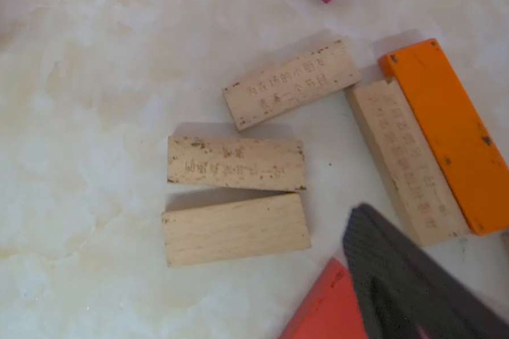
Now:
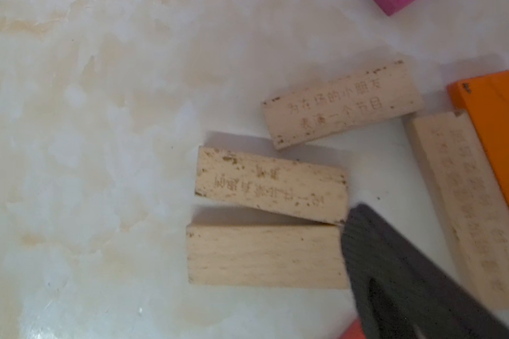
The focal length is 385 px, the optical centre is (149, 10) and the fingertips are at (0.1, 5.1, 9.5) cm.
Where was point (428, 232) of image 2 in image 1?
[373, 187]
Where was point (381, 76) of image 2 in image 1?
[324, 55]
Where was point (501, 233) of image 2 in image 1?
[430, 178]
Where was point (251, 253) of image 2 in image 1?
[223, 229]
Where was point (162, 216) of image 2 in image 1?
[137, 209]
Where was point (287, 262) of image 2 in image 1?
[256, 232]
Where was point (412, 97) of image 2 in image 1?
[351, 71]
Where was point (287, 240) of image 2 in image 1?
[255, 212]
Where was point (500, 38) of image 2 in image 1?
[416, 14]
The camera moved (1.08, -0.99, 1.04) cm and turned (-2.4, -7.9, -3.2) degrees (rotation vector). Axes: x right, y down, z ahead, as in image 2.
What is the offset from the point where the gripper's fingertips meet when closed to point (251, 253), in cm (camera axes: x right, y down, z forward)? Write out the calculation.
In image 1: (223, 229)
Lens distortion: small
Corrected for the turn = (223, 229) rotated by (2.4, 7.9, 3.2) degrees = (265, 220)
Shift in y = 220 − 253 = -33 px
Pixels from centre = 220 − 10 = 210 px
Depth = (focal length × move down − pixels from centre × move ahead) ÷ shift = (385 × (-0.99) − 210 × 1.04) ÷ (-33) = (-381.15 − 218.4) ÷ (-33) = -599.55 ÷ (-33) = 18.2 cm
Right of the camera ≈ 4.8 cm
Down from the camera ≈ 10.7 cm
Offset = (right, down, depth) − fingertips = (4.8, 10.7, 18.2) − (0.1, 5.1, 9.5) = (4.7, 5.6, 8.7) cm
Between the fingers? no
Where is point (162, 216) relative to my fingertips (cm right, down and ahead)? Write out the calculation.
In image 1: (137, 209)
Lens distortion: small
Corrected for the turn = (137, 209) rotated by (2.4, 7.9, 3.2) degrees = (179, 190)
Shift in y = 190 − 216 = -26 px
Pixels from centre = 190 − 10 = 180 px
Depth = (focal length × move down − pixels from centre × move ahead) ÷ shift = (385 × (-0.99) − 180 × 1.04) ÷ (-26) = (-381.15 − 187.2) ÷ (-26) = -568.35 ÷ (-26) = 21.9 cm
Right of the camera ≈ 0.7 cm
Down from the camera ≈ 10.9 cm
Offset = (right, down, depth) − fingertips = (0.7, 10.9, 21.9) − (0.1, 5.1, 9.5) = (0.6, 5.8, 12.4) cm
Between the fingers? no
